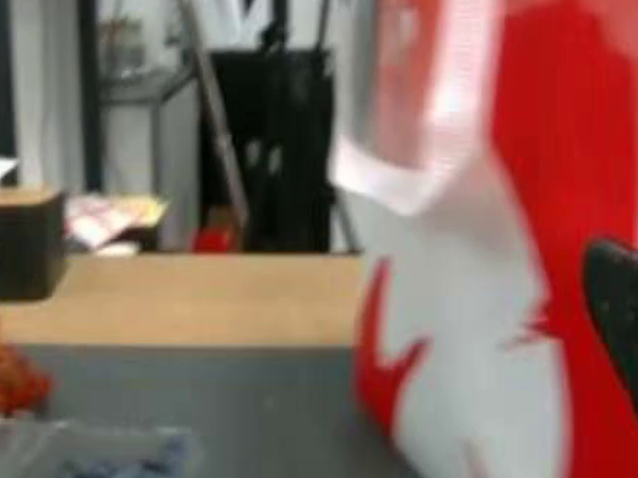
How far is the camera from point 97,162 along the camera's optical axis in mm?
1462

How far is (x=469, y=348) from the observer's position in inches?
14.05

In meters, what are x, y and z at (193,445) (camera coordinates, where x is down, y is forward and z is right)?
(0.104, 0.467, -0.084)

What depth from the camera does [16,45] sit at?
1.038 m

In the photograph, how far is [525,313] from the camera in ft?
1.035

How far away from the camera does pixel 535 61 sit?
0.290 metres

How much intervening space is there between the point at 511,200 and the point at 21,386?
350mm

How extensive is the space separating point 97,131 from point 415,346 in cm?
118.9

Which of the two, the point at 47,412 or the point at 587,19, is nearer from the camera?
the point at 587,19

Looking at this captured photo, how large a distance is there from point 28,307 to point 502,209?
51.2 centimetres

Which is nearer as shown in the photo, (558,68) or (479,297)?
(558,68)

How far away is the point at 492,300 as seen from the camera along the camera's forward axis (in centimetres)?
33.6

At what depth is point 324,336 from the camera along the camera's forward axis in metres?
0.642

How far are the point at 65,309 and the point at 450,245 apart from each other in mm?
447

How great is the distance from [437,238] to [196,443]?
20.1 cm

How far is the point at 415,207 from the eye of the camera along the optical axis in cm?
30.0

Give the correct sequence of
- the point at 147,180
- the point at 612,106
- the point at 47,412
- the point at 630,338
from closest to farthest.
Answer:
the point at 630,338, the point at 612,106, the point at 47,412, the point at 147,180

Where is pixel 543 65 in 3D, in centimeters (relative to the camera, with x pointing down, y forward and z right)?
(-5.1, 28.7, 8.7)

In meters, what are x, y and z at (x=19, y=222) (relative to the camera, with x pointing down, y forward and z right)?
(-0.011, 0.669, -0.297)

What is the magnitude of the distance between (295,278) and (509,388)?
1.515 feet

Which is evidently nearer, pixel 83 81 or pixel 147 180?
pixel 83 81

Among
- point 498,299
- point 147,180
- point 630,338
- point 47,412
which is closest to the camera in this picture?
point 630,338

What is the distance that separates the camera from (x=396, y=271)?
0.434 metres
